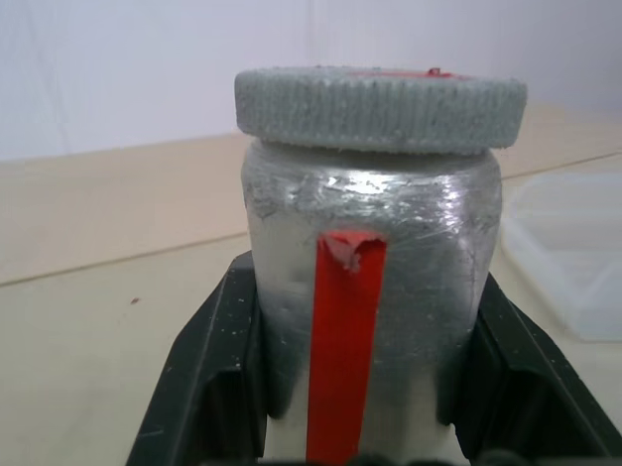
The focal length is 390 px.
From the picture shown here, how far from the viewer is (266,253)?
63mm

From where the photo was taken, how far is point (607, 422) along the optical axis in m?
0.056

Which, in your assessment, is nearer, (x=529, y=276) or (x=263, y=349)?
(x=263, y=349)

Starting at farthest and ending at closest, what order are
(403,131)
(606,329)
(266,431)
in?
(606,329)
(266,431)
(403,131)

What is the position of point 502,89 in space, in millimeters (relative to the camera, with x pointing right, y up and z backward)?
(27, 20, -56)

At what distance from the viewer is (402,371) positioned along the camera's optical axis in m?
0.062

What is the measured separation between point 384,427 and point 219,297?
0.119 feet

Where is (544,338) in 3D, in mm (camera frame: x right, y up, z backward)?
(39, -18, -65)

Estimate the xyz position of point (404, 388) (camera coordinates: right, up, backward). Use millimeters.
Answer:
(15, -25, -63)

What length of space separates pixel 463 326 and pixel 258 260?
0.116 feet

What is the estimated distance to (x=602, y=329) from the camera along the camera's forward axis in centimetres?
16.0

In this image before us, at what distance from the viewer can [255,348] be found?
0.206ft

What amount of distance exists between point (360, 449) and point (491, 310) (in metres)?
0.034

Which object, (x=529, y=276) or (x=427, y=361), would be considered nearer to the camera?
(x=427, y=361)

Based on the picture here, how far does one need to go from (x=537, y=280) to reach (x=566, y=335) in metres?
0.036

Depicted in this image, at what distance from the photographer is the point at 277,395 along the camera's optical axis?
0.071 metres

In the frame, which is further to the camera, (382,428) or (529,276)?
(529,276)

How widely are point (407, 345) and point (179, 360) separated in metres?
0.035

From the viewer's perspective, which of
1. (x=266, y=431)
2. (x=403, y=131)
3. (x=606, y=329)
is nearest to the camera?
(x=403, y=131)

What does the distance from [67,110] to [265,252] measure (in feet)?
2.005

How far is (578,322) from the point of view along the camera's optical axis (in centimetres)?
16.0

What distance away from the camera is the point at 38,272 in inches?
9.54

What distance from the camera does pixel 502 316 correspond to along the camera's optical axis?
0.225 feet
